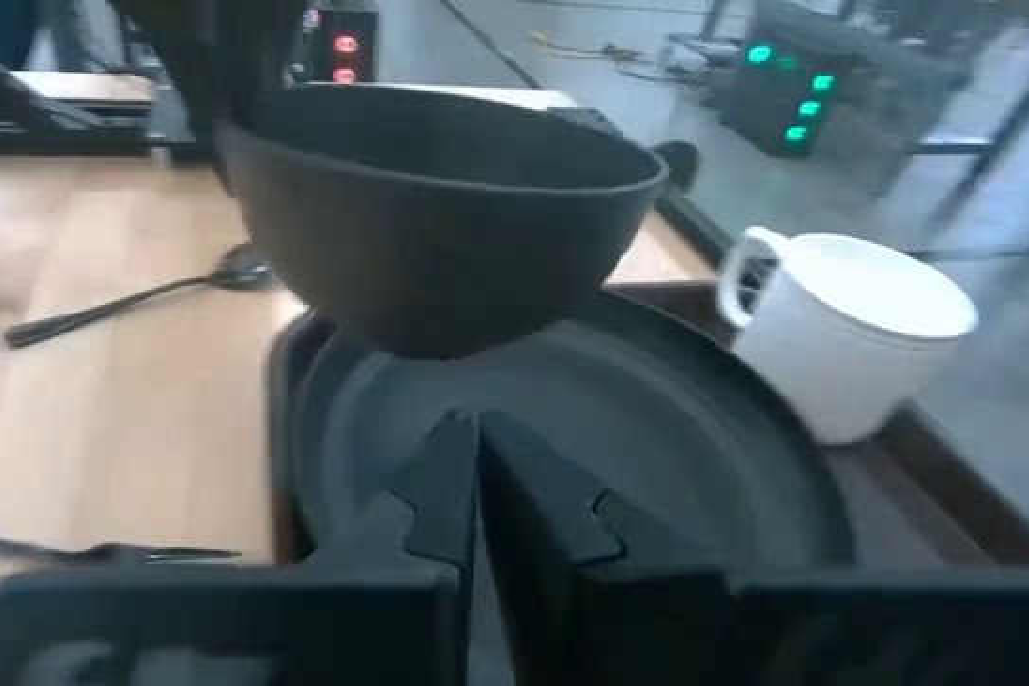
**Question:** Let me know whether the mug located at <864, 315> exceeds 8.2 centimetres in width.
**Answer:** Yep

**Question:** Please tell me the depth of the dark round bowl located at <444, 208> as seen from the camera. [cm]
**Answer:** 14.7 centimetres

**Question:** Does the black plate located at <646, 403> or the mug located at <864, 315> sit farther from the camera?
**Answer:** The black plate

